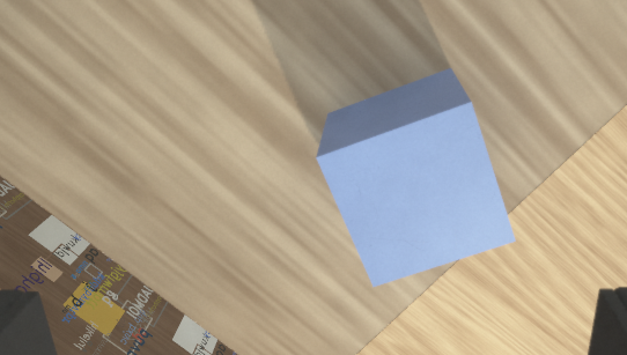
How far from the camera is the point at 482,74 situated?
0.180 m

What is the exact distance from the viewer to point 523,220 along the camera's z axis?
0.197 meters

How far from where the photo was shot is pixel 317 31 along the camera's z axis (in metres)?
0.180

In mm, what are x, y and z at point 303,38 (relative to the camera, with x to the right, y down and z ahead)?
(-3, -43, 182)

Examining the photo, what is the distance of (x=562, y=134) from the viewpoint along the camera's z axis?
0.184 meters

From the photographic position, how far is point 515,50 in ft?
0.578

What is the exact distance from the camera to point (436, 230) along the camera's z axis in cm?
15.6

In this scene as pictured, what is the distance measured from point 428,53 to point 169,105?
3.31 inches

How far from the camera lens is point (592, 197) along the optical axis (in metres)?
0.191

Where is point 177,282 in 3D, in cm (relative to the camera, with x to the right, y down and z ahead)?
(-4.9, 3.8, 21.9)

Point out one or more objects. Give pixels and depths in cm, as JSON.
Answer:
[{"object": "block", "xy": [413, 178], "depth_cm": 15.1}]

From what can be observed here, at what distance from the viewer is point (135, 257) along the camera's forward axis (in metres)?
0.217
